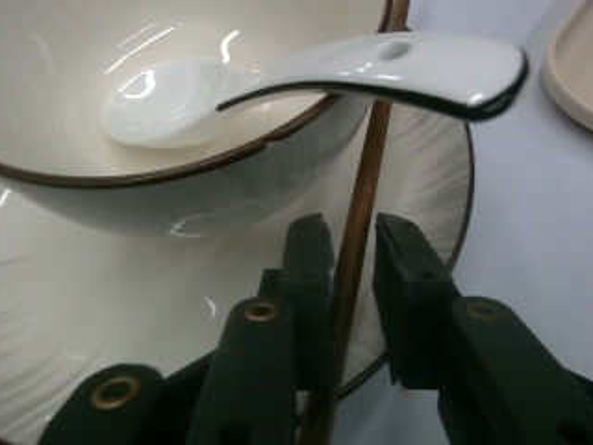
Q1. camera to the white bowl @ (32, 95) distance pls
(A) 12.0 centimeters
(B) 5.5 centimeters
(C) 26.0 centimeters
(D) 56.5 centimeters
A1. A

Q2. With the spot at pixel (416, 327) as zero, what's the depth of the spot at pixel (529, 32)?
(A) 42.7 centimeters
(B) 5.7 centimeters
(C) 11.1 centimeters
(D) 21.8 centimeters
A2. C

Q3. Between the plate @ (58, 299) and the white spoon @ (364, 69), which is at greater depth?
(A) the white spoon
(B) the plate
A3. B

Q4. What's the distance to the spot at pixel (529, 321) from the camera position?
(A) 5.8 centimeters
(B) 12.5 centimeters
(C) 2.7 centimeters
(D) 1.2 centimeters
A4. B

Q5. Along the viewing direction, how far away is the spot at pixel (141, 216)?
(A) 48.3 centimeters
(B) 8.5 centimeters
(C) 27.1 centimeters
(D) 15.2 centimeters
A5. B

